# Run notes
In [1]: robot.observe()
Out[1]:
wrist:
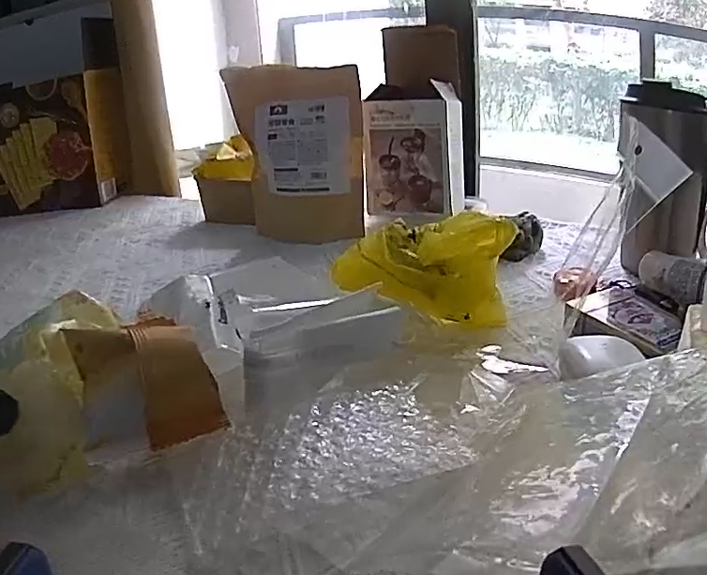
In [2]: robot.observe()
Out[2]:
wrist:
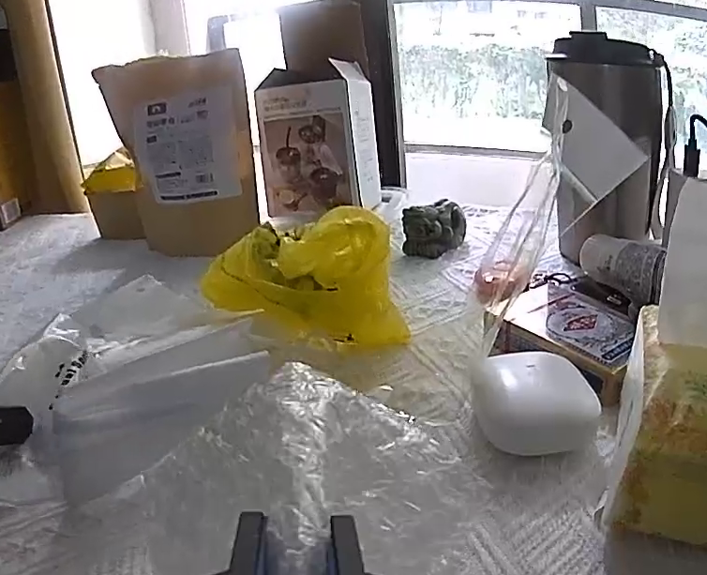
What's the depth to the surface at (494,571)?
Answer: approximately 16.8 centimeters
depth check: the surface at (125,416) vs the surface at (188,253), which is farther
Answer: the surface at (188,253)
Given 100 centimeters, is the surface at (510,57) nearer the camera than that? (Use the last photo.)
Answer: no
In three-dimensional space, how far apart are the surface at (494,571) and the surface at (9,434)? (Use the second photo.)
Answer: approximately 21.5 centimeters
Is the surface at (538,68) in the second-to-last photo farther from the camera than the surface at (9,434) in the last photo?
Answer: yes
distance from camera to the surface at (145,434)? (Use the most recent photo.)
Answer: approximately 21.5 centimeters
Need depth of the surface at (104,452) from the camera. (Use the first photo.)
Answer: approximately 24.7 centimeters
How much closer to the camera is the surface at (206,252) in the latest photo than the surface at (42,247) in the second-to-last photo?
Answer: 14.4 centimeters
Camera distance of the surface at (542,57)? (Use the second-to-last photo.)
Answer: approximately 205.9 centimeters
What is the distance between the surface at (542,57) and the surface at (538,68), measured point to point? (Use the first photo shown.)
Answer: approximately 5.0 centimeters
